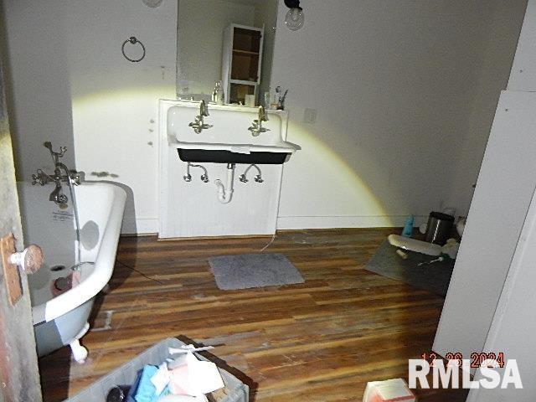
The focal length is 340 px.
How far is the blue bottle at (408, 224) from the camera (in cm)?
368.4
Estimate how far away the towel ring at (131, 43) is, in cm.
259.4
